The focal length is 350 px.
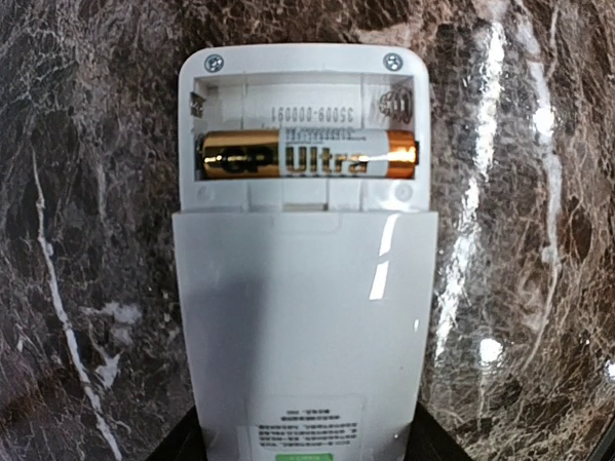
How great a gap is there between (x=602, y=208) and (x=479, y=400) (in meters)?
0.072

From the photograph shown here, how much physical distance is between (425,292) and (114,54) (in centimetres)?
11.2

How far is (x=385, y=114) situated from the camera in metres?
0.072

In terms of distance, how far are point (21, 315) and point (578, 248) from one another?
8.28 inches

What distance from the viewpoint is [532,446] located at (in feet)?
0.318

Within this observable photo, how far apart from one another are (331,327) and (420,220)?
28 mm

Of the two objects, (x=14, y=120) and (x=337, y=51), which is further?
(x=14, y=120)

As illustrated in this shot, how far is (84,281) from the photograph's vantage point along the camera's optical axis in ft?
0.347

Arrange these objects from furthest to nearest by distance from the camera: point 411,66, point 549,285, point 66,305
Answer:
point 66,305 > point 549,285 > point 411,66

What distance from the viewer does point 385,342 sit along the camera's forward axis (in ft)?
0.233

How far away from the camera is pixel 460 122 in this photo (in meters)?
0.084

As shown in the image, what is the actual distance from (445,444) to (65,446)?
0.177 meters

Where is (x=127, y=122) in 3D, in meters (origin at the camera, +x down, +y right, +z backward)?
(-0.033, -0.055, -0.095)

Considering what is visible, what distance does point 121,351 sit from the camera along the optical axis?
10.8 centimetres

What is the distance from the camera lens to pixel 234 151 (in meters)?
0.067

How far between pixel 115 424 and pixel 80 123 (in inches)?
4.67

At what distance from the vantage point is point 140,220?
9.9 cm

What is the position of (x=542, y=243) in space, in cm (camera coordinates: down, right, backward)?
(0.4, 6.8, -8.6)

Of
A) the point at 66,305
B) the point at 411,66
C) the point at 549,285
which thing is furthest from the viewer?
the point at 66,305

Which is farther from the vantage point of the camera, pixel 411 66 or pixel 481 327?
pixel 481 327

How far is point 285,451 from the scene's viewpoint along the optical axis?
0.074 m

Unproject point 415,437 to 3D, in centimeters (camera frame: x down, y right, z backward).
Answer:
(5.2, 2.8, -7.6)

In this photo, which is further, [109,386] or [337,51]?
[109,386]
